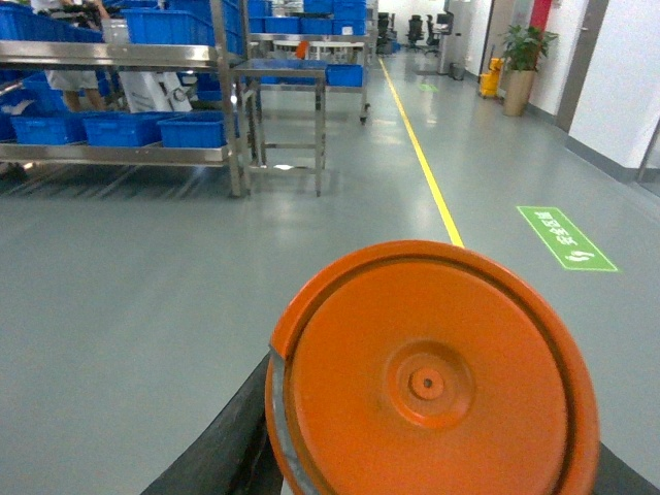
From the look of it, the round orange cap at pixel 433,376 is 67 mm from the camera.
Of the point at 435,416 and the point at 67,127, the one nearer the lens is the point at 435,416.
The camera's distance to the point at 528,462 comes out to 63 mm.
